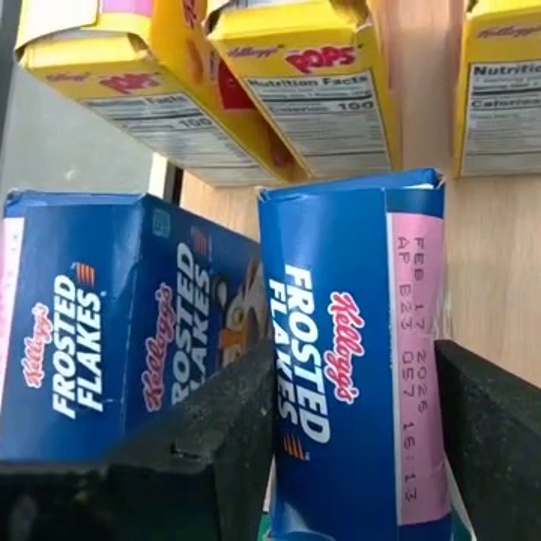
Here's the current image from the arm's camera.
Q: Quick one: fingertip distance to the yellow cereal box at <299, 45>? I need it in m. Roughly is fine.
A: ~0.08 metres
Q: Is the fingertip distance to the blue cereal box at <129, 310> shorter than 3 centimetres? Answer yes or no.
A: no
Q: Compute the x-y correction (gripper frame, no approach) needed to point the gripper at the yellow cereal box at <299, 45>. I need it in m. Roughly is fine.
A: left by 0.01 metres and up by 0.07 metres
